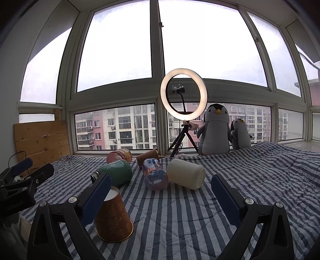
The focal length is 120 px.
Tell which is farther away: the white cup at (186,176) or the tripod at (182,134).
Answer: tripod
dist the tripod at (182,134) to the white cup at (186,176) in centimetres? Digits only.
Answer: 33.6
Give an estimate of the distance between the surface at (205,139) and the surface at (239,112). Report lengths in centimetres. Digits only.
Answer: 35.3
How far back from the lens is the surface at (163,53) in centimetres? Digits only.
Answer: 65.5
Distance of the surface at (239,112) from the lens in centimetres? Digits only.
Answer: 70.5
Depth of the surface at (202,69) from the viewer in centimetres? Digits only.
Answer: 67.5
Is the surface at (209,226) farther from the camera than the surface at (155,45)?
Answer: no
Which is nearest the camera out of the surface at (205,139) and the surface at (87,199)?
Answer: surface at (87,199)
